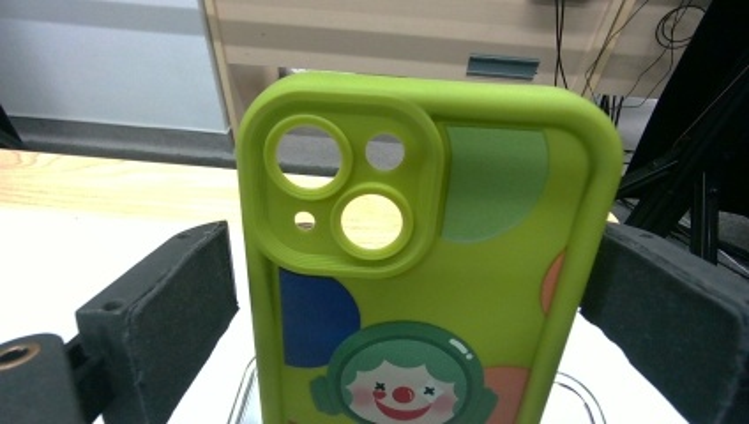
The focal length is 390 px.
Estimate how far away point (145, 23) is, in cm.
116.4
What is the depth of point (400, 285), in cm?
8.8
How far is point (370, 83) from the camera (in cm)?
7.0
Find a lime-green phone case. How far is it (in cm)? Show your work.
Pixel: (424, 265)
Edges: (246, 247), (597, 247)
Apparent size = 597 - 246 = 351 px
True size ≈ 7.3 cm
Distance from the camera = focal length * true size / apparent size = 390 * 7.3 / 351 = 8.1 cm
